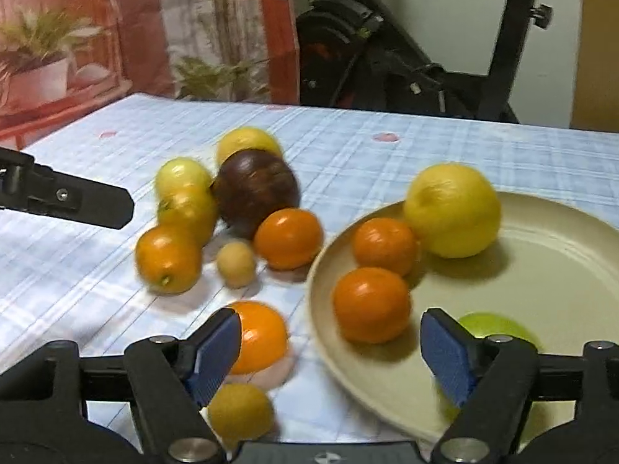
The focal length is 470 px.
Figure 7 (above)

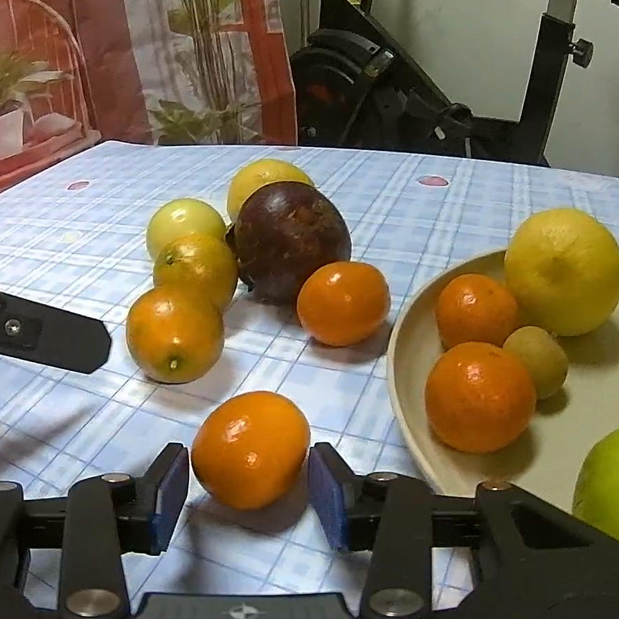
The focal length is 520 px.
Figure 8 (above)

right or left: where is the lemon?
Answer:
right
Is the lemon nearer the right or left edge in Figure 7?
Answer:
right
